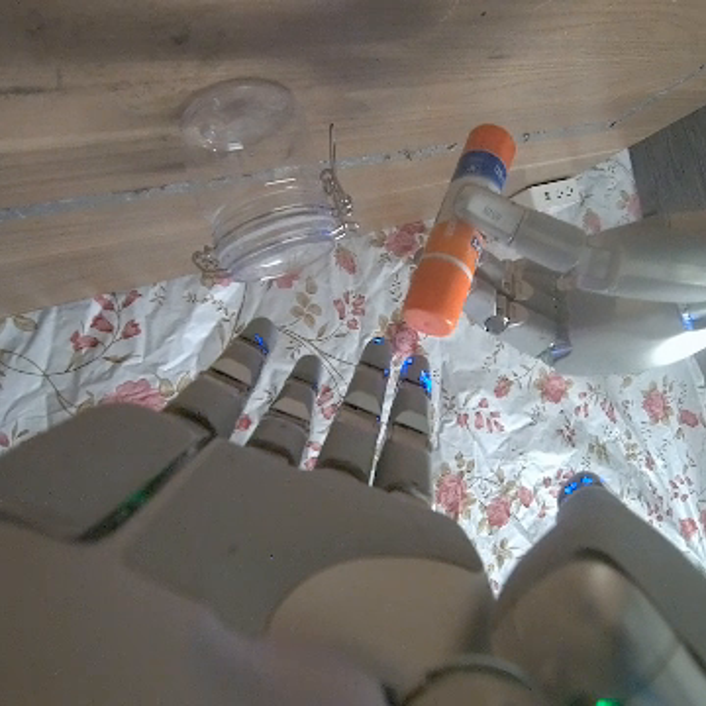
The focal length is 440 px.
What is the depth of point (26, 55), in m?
0.180
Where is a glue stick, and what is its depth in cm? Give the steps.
Position in the image: (440, 285)
Edges: (424, 333), (493, 126)
Apparent size = √((493 − 424)² + (333 − 126)²) = 218 px
Real size ≈ 10.5 cm
Distance = focal length × real size / apparent size = 440 × 10.5 / 218 = 21.2 cm
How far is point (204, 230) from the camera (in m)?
0.440
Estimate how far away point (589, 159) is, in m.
0.748
